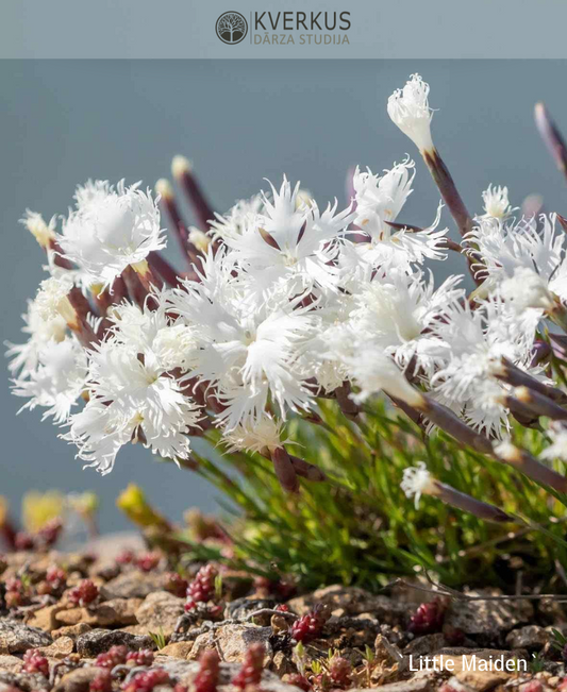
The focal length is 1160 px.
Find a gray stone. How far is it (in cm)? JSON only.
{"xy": [353, 604], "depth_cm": 21.8}
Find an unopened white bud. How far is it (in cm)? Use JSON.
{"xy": [413, 112], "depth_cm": 19.2}
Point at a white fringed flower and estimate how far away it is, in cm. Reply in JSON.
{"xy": [245, 344], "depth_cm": 18.2}
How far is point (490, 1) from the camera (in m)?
0.254
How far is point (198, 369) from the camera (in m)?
0.180
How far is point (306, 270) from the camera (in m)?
0.184
